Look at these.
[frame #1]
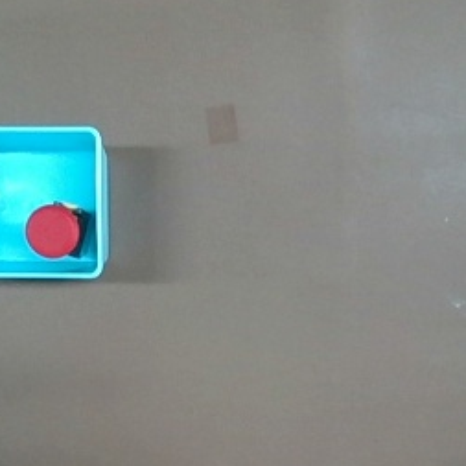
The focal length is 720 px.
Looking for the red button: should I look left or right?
Left.

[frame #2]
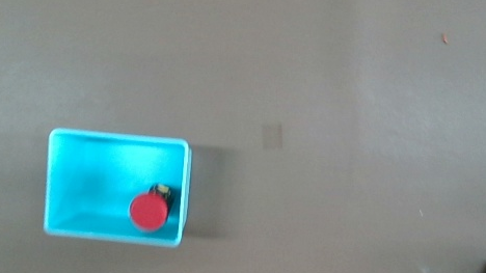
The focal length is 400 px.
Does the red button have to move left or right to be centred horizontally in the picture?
Right.

